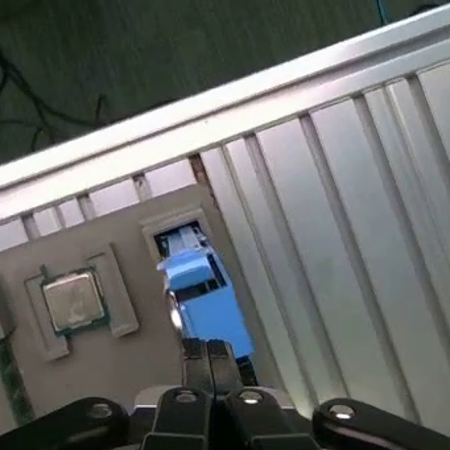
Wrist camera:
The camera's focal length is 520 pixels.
- open gripper how much for the processor chip? I need it in inches.
- Something like 1.3in.
- Compute the depth of the processor chip in camera coordinates. I need it in inches.
- Somewhere near 13.0in.
